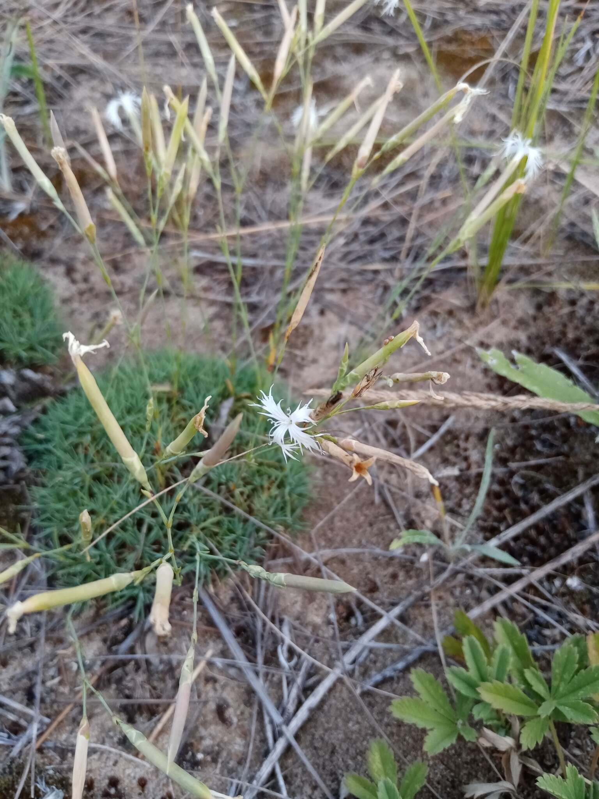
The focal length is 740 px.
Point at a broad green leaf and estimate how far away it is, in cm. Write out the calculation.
Position in the image: (514, 646)
Opposite edges: (501, 618), (523, 681)
Apparent size = √((523 − 501)² + (681 − 618)²) = 67 px
Real size ≈ 1.6 cm
Distance from the camera = focal length × real size / apparent size = 740 × 1.6 / 67 = 17.7 cm
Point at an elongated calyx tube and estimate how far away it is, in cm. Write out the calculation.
Position in the image: (104, 408)
Opposite edges: (69, 331), (147, 490)
Apparent size = √((147 − 69)² + (490 − 331)²) = 177 px
Real size ≈ 3.3 cm
Distance from the camera = focal length × real size / apparent size = 740 × 3.3 / 177 = 13.8 cm
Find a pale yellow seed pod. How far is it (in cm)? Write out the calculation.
Position in the image: (75, 193)
Opposite edges: (57, 147), (93, 241)
Apparent size = √((93 − 57)² + (241 − 147)²) = 101 px
Real size ≈ 2.1 cm
Distance from the camera = focal length × real size / apparent size = 740 × 2.1 / 101 = 15.4 cm
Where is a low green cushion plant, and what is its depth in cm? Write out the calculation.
Position in the image: (117, 492)
Opposite edges: (32, 487), (298, 461)
Apparent size = √((298 − 32)² + (487 − 461)²) = 267 px
Real size ≈ 7.5 cm
Distance from the camera = focal length × real size / apparent size = 740 × 7.5 / 267 = 20.8 cm
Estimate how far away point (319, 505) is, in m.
0.224
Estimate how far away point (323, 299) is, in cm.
27.2
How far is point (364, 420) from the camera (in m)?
0.243
